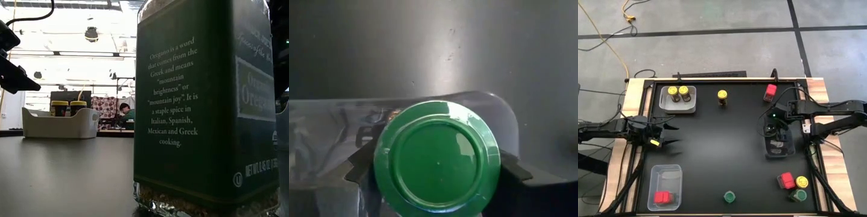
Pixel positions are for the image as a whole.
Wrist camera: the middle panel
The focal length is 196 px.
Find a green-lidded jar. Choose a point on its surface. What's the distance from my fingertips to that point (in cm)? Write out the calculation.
Where the fingertips would meet: pixel (427, 143), depth ≈ 10.9 cm
Green-lidded jar: pixel (437, 157), depth ≈ 6.6 cm
Ahead = object depth - fingertip depth = 6.6 - 10.9 = -4.3 cm
Right of the fingertips ≈ -0.1 cm
Down from the fingertips ≈ -0.3 cm
Distance = sqrt(ahead^2 + right^2 + down^2) = sqrt((-4.3)^2 + (-0.1)^2 + (-0.3)^2) = 4.3 cm
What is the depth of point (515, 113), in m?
0.20
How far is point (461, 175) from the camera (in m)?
0.07
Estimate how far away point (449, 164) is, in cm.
6.6
